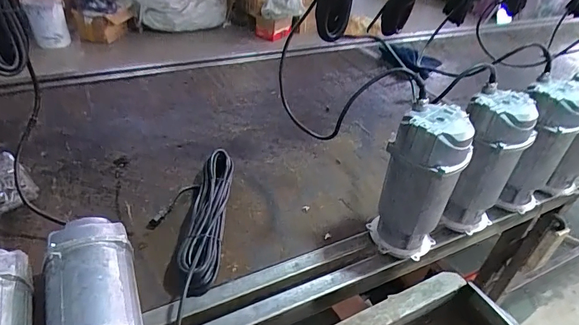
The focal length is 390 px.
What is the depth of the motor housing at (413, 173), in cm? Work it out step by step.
Opposite edges: (449, 104), (386, 254)
Real size ≈ 31.0 cm
Size in the image = sqrt((449 - 386)^2 + (254 - 104)^2) = 163 px
Distance = focal length * real size / size in the image = 390 * 31.0 / 163 = 74.2 cm
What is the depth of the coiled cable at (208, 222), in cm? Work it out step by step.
Opposite edges: (215, 149), (193, 296)
Real size ≈ 30.9 cm
Size in the image = sqrt((215 - 193)^2 + (296 - 149)^2) = 149 px
Distance = focal length * real size / size in the image = 390 * 30.9 / 149 = 80.9 cm
